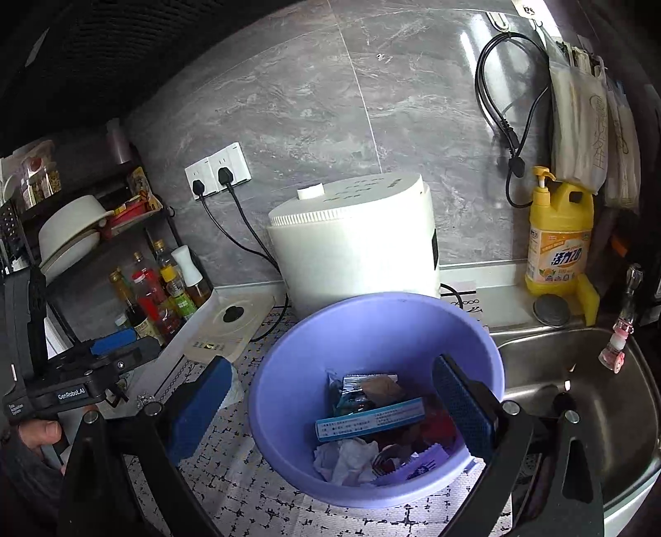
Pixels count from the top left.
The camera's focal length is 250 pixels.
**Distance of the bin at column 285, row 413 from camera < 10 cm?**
no

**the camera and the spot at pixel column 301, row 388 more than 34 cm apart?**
no

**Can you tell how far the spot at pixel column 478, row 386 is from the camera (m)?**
0.077 m, roughly.

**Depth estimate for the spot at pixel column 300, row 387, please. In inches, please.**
I'd estimate 9.4 in.

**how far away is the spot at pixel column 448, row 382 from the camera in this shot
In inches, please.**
About 3.6 in from the camera.

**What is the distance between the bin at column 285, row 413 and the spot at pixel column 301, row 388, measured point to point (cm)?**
My estimate is 3.8 cm.

